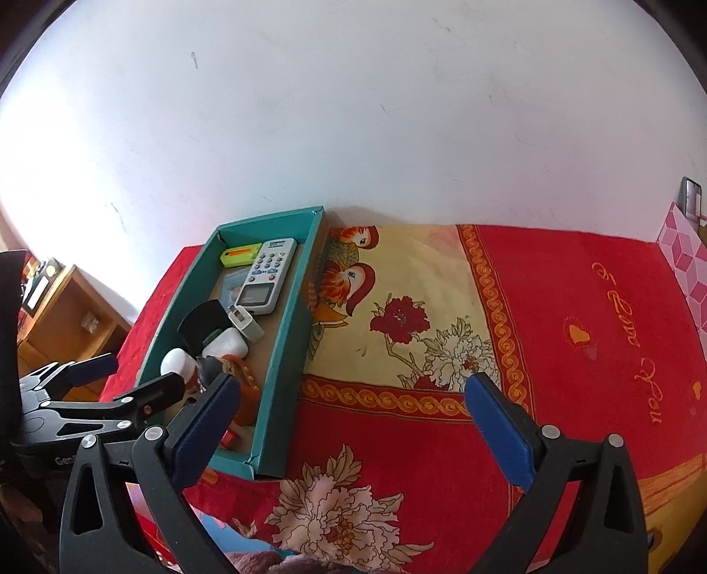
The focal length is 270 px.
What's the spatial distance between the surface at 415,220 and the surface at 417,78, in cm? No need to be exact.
20cm
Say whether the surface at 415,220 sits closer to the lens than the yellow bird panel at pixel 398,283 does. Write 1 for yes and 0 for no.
0
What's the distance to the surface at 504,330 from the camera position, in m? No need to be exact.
0.24m
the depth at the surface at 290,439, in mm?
217mm
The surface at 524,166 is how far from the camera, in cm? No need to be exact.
26cm
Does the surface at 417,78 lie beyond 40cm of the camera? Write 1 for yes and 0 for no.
0
